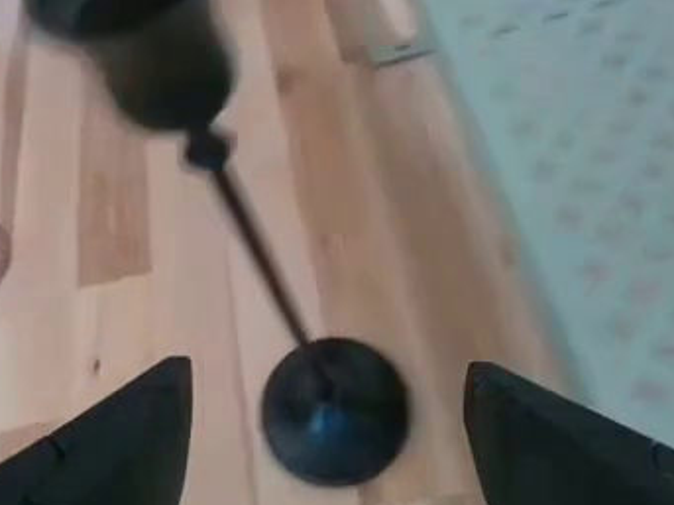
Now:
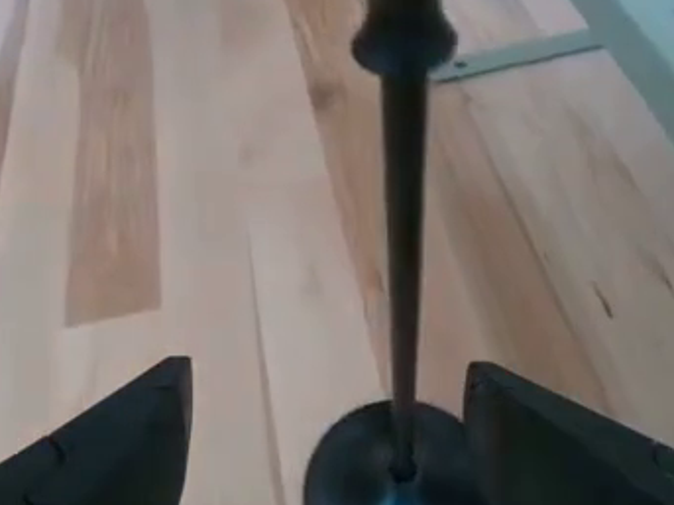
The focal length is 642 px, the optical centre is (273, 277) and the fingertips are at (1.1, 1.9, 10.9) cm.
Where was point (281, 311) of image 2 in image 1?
[247, 271]
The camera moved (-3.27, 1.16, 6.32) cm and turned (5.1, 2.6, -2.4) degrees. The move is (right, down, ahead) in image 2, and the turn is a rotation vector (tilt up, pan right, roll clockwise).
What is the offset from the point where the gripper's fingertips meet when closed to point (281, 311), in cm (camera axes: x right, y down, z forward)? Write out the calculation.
Same point in image 1: (247, 271)
Lens distortion: small
Corrected for the turn = (247, 271) rotated by (-5.1, -2.6, 2.4) degrees = (217, 327)
Shift in x = 217 − 281 = -64 px
Pixels from centre = 217 − 273 = -56 px
Depth = (focal length × move right − pixels from centre × move ahead) ÷ shift = (642 × (-3.27) − (-56) × 6.32) ÷ (-64) = (-2099.34 − (-353.92)) ÷ (-64) = -1745.42 ÷ (-64) = 27.3 cm
Right of the camera = (x − centre x) × depth ÷ focal length = (281 − 273) × 27.3 ÷ 642 = 0.3 cm
Down from the camera = (y − centre y) × depth ÷ focal length = (311 − 277) × 27.3 ÷ 642 = 1.4 cm
From the fingertips = (right, down, depth) − fingertips = (0.3, 1.4, 27.3) − (1.1, 1.9, 10.9) = (-0.8, -0.5, 16.4) cm
Between the fingers? no
